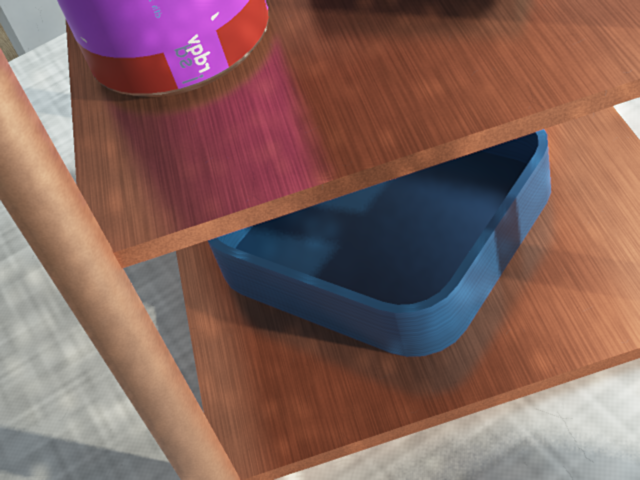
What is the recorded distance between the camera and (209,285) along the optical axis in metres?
0.489

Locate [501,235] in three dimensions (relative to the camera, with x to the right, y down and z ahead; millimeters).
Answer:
(84, -2, 437)

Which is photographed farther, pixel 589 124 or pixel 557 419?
pixel 589 124

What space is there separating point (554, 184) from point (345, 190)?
209mm

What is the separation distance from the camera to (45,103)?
65.6 centimetres

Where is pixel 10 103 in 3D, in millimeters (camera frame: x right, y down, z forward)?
(-82, -36, 251)

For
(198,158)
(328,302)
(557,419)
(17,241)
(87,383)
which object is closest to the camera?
(198,158)

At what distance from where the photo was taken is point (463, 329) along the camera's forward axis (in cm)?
43.1

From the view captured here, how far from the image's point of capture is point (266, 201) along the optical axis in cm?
30.4

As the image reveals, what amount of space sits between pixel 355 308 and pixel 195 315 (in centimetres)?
9.6

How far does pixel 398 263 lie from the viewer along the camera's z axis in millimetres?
467

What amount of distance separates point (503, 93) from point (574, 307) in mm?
149

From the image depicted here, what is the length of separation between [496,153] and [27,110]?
0.988 ft

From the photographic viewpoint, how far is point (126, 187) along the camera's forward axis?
32.4 cm

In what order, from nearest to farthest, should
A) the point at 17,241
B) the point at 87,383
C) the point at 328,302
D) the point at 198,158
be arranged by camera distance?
the point at 198,158, the point at 328,302, the point at 87,383, the point at 17,241

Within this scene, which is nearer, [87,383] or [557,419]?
[557,419]

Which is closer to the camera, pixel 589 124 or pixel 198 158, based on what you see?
pixel 198 158

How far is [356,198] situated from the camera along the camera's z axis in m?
0.505

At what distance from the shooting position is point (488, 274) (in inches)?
17.22

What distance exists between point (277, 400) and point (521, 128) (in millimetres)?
185

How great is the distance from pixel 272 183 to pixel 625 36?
0.425ft

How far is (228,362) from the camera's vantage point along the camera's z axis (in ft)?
1.481

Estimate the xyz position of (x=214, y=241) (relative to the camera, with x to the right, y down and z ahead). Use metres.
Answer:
(-0.052, 0.001, 0.464)
